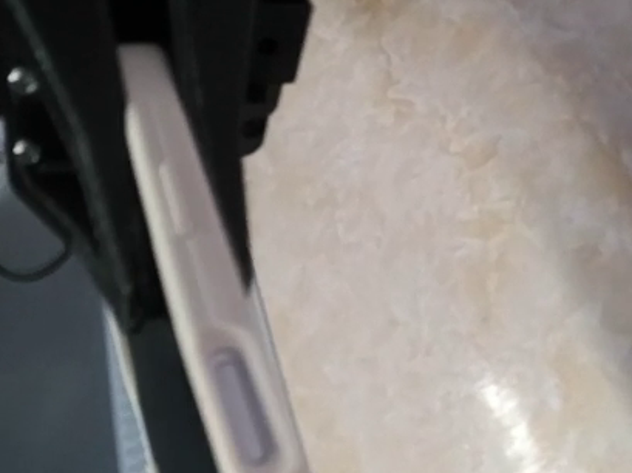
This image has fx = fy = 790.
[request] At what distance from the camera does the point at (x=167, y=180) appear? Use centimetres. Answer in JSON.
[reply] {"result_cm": 13.4}
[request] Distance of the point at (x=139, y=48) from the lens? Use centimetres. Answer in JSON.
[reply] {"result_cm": 15.9}
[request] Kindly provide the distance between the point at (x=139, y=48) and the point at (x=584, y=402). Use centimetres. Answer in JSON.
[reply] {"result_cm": 20.0}
